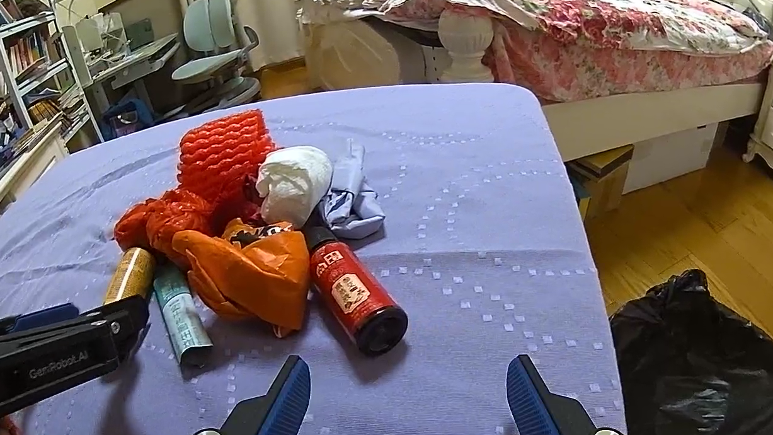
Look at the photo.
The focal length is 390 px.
Camera depth of the black trash bag near (704, 378) relative to the red bottle: farther.
the on-screen vertical direction for getting the red bottle to the black trash bag near (704, 378) is down
If the red bottle were picked up and set down at the black trash bag near (704, 378), it would have traveled across the image to the right.
